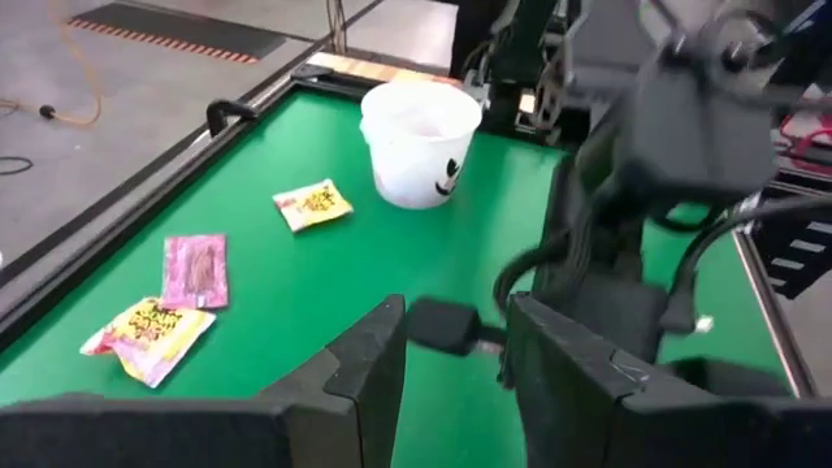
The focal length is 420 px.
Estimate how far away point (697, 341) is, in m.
0.45
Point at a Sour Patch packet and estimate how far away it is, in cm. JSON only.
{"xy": [151, 333], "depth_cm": 38.1}
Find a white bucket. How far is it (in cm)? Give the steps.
Pixel: (423, 116)
Opposite edges: (420, 82), (420, 208)
Apparent size = 208 − 82 = 126 px
Physical size ≈ 17.0 cm
Depth = focal length × physical size / apparent size = 420 × 17.0 / 126 = 56.7 cm
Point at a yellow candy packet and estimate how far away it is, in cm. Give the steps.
Pixel: (310, 206)
Opposite edges: (283, 214), (340, 194)
Apparent size = √((340 − 283)² + (214 − 194)²) = 60 px
Physical size ≈ 7.4 cm
Depth = focal length × physical size / apparent size = 420 × 7.4 / 60 = 51.8 cm
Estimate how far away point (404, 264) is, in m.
0.48
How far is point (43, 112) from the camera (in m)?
2.12
